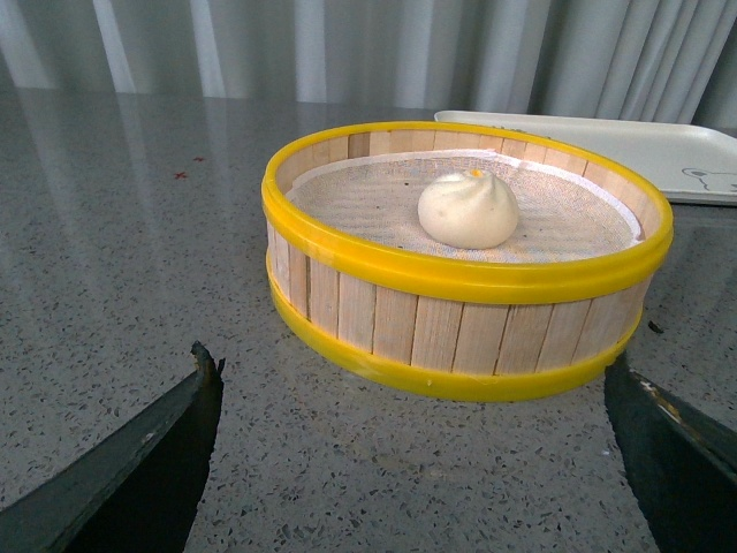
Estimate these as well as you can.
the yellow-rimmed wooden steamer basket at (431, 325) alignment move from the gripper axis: right 1.6 centimeters, then down 3.6 centimeters
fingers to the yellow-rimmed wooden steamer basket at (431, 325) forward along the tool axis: 7.3 centimeters
